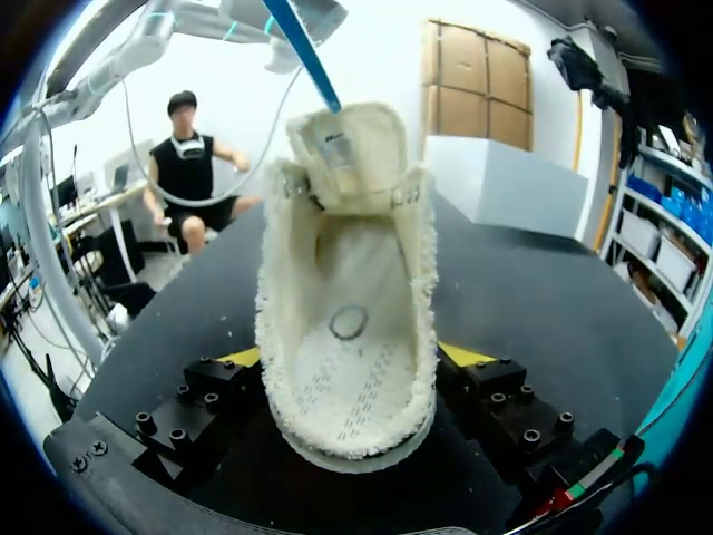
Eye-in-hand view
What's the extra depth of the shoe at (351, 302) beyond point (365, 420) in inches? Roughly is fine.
3
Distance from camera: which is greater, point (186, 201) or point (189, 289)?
point (186, 201)
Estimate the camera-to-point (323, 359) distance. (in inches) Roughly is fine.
5
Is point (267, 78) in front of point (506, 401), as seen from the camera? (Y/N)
N
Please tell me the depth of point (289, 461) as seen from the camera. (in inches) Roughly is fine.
3
